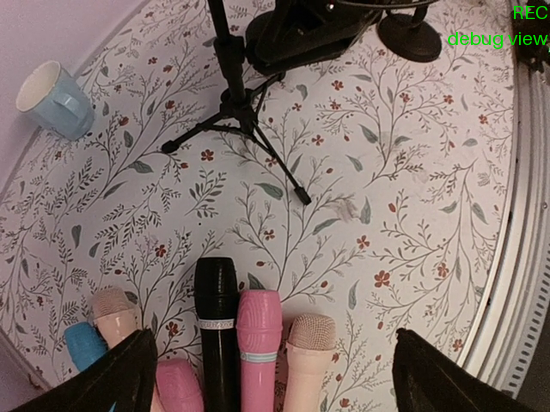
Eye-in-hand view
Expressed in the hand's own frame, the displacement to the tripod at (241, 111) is 33 millimeters to the left, 46 millimeters up and 239 millimeters forward.
